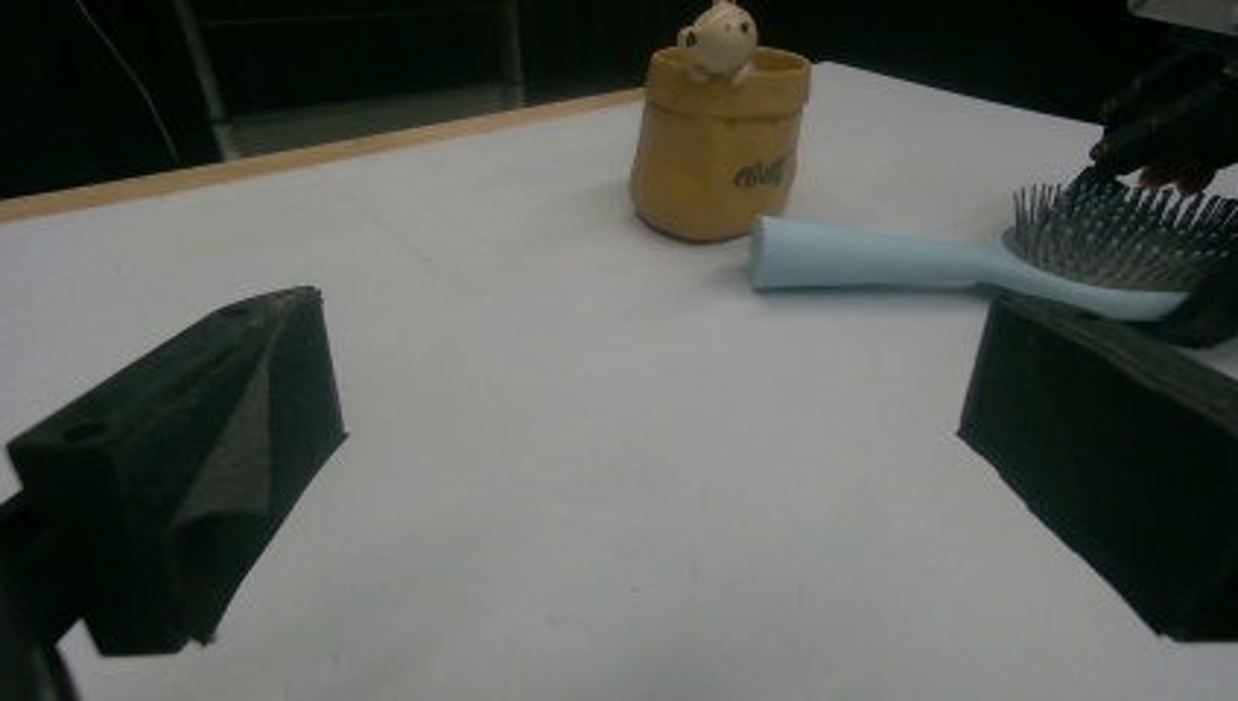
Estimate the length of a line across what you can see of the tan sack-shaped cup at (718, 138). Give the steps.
True size ≈ 7.0 cm
Endpoints: (701, 239), (729, 81)
Size in the image = sqrt((729 - 701)^2 + (239 - 81)^2) = 160 px
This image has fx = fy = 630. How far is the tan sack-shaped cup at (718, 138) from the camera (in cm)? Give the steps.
Depth = focal length * true size / size in the image = 630 * 7.0 / 160 = 27.6 cm
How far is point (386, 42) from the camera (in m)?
1.565
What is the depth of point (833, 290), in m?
0.274
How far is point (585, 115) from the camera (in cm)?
48.3
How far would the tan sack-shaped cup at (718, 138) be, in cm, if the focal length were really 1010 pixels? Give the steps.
Depth = focal length * true size / size in the image = 1010 * 7.0 / 160 = 44.2 cm
